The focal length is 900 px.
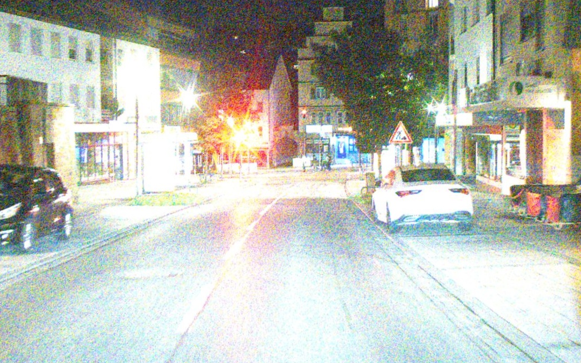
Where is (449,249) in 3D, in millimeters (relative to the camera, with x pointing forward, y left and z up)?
(16459, -2894, -1178)

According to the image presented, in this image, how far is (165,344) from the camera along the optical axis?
7.85 meters

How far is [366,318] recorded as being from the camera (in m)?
9.39

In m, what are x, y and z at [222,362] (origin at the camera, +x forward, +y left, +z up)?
(7.11, 0.53, -1.35)

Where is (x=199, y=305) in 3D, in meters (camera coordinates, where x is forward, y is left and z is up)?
(9.89, 0.99, -1.30)

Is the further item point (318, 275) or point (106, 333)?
point (318, 275)

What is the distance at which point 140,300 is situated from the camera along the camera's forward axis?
10293 millimetres

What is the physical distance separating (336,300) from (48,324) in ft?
11.1

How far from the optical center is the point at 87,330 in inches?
334

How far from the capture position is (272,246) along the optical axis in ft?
56.4

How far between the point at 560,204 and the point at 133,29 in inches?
2328

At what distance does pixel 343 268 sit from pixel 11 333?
6.33 m

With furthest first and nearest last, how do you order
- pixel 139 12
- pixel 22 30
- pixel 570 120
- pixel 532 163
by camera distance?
pixel 139 12, pixel 22 30, pixel 532 163, pixel 570 120

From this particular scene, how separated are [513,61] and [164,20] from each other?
51238 mm

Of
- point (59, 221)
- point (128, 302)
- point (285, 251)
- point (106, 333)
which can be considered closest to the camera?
point (106, 333)

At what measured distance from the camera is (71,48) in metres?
57.0

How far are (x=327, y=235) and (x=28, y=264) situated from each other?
714 cm

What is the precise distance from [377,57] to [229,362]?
90.4 feet

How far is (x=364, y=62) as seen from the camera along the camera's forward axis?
33758mm

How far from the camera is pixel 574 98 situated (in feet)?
81.8

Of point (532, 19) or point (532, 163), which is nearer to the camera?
point (532, 19)

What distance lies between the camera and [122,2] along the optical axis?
7379cm

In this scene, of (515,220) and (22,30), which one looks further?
(22,30)
